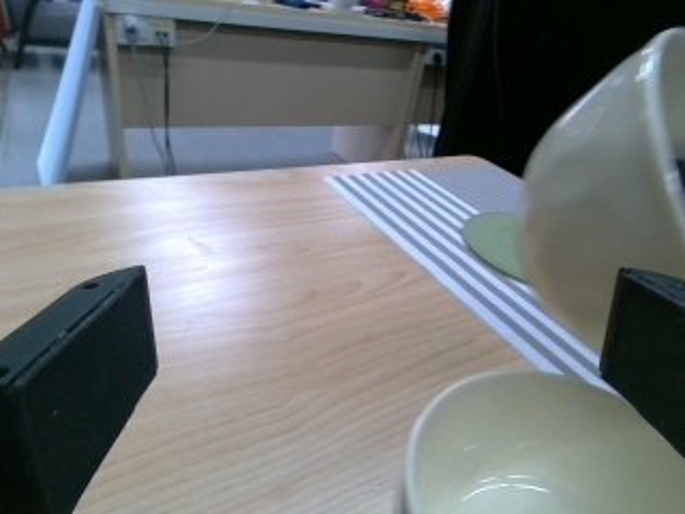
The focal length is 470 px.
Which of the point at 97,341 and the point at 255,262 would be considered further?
the point at 255,262

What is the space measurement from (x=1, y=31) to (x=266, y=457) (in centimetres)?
376.3

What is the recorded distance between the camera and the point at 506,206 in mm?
597

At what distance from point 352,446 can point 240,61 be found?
60.23 inches

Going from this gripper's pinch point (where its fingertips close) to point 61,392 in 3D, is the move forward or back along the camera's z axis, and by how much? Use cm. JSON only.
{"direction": "back", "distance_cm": 5.2}

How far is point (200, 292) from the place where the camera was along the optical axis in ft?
1.18

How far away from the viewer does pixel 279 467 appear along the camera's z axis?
247mm

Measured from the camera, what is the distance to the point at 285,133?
2.68 metres

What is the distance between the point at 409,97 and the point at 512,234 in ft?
5.01

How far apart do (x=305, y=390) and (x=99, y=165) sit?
1.90 meters

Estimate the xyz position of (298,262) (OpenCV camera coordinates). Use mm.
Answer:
(-40, 5, 416)

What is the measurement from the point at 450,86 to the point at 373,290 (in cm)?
134.4

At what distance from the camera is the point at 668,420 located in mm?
78

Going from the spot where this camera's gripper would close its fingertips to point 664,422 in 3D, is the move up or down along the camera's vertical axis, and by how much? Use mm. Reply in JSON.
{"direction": "down", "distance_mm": 20}

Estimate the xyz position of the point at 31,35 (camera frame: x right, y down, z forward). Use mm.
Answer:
(-1955, -1390, 2862)

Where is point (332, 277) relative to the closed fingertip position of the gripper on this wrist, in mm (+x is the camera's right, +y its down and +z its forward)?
(-17, 10, 290)

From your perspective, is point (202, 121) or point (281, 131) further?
point (281, 131)

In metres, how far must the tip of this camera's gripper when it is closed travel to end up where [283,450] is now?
0.18

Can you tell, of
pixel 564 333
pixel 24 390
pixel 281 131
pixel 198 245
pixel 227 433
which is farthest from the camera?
pixel 281 131

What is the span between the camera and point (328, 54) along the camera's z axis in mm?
1666

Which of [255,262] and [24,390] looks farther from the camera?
[255,262]

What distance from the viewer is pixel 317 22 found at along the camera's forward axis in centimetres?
155.3

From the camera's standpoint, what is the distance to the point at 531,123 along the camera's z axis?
132.2cm

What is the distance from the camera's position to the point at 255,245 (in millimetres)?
428

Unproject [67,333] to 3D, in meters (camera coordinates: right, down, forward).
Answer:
(-0.039, 0.011, 0.064)

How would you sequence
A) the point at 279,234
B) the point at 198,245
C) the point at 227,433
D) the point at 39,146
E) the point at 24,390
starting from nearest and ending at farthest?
1. the point at 24,390
2. the point at 227,433
3. the point at 198,245
4. the point at 279,234
5. the point at 39,146

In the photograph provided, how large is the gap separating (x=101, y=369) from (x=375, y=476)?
21.5cm
